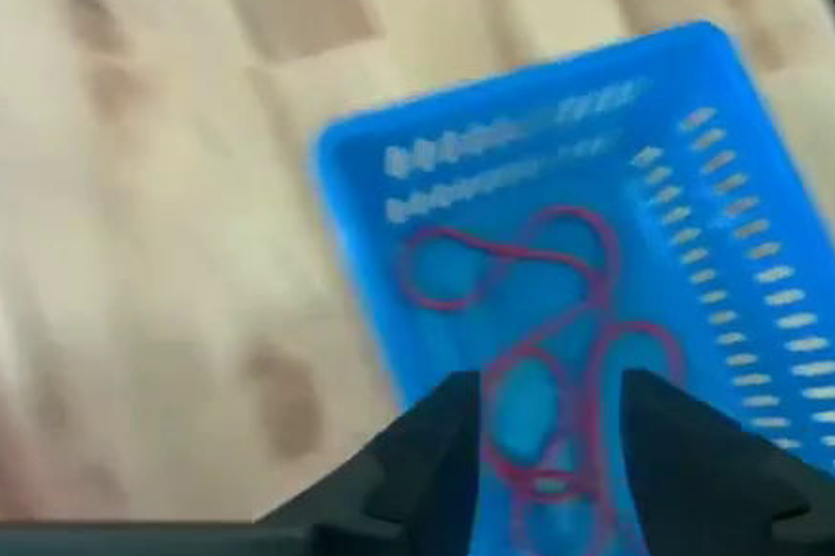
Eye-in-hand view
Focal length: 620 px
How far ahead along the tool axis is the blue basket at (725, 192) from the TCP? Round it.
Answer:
Approximately 8 centimeters.
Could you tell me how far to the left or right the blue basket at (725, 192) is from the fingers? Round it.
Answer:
For the blue basket at (725, 192): 5 centimeters to the right.
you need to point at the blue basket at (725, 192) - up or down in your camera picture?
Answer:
Shift up, then it points at the blue basket at (725, 192).
